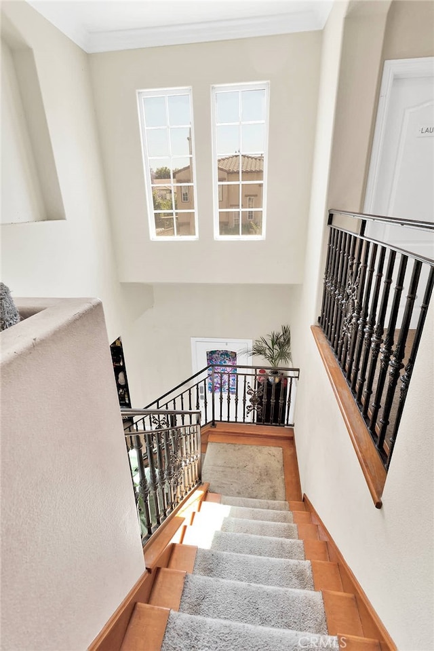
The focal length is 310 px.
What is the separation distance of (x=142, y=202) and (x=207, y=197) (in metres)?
0.84

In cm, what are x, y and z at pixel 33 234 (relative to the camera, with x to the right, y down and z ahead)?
(-158, -78, 267)

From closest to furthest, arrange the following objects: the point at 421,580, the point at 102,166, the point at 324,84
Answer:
the point at 421,580
the point at 324,84
the point at 102,166

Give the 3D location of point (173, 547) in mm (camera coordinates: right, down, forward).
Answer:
(-259, 1314, 1837)

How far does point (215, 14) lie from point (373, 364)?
11.7 feet

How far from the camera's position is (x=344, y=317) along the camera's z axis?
2.11 meters

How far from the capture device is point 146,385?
5637 mm

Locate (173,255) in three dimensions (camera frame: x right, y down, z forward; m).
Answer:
(-0.58, -0.94, 4.19)

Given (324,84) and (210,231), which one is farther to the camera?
(210,231)

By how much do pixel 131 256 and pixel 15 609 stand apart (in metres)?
3.95

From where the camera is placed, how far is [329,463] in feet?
6.90

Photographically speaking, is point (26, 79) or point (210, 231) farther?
point (210, 231)

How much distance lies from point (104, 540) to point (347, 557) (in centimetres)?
133

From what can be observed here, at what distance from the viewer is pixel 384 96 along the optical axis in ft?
8.09

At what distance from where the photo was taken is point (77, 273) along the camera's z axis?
3363 millimetres

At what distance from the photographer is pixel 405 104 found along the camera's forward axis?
8.16 ft

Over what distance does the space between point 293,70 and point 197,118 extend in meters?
1.09

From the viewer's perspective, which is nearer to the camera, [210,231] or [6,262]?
[6,262]

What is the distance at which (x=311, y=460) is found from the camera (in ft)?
8.95

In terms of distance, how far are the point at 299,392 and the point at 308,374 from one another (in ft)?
2.46

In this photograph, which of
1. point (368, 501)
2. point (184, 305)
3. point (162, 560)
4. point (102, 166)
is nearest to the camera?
point (368, 501)

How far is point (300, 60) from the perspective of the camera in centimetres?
314

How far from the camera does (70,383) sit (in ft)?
2.79
